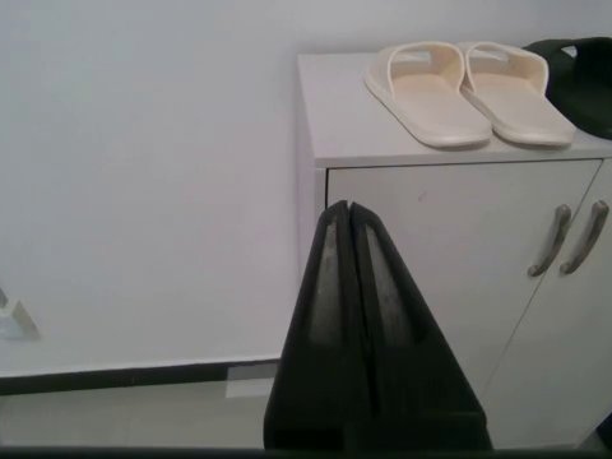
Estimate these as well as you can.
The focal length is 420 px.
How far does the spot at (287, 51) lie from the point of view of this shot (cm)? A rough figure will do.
47

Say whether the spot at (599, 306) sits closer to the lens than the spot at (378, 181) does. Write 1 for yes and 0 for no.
0

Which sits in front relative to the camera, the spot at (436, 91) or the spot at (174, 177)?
spot at (436, 91)

